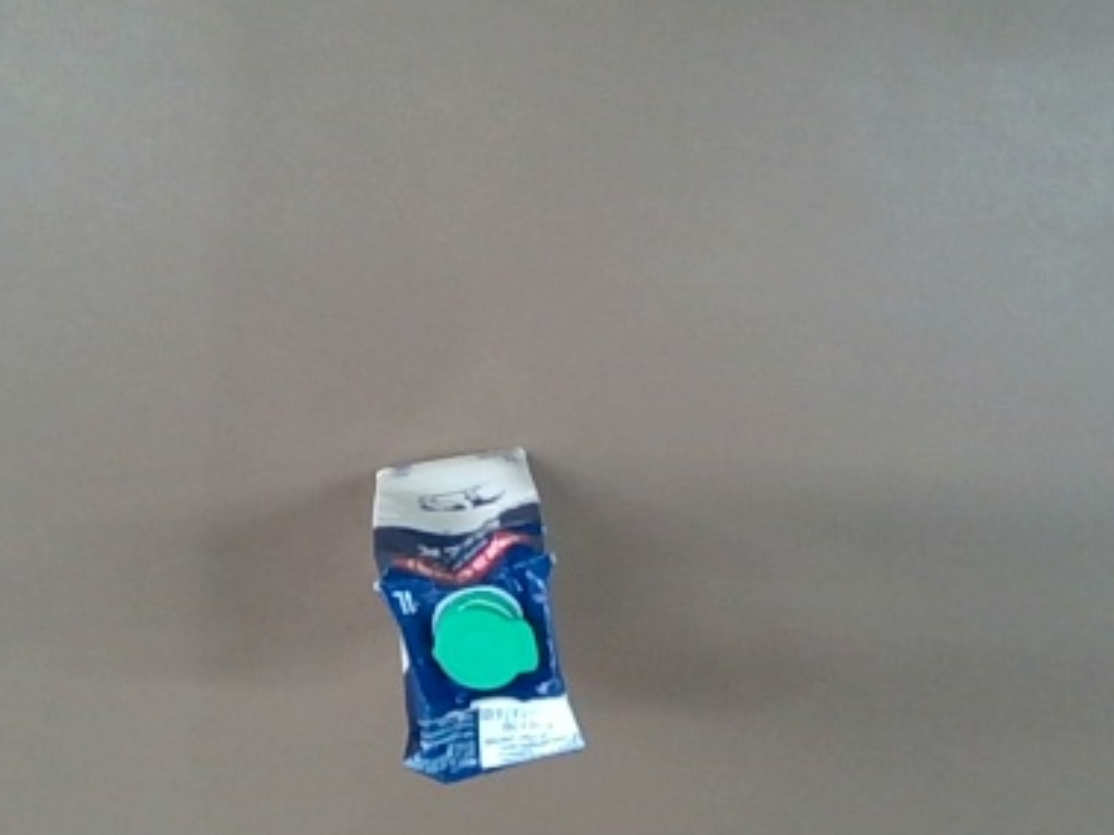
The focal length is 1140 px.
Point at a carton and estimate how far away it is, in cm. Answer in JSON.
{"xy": [474, 618], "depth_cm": 38.0}
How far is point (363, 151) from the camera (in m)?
0.529
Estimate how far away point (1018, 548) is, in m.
0.582
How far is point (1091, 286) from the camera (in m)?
0.553
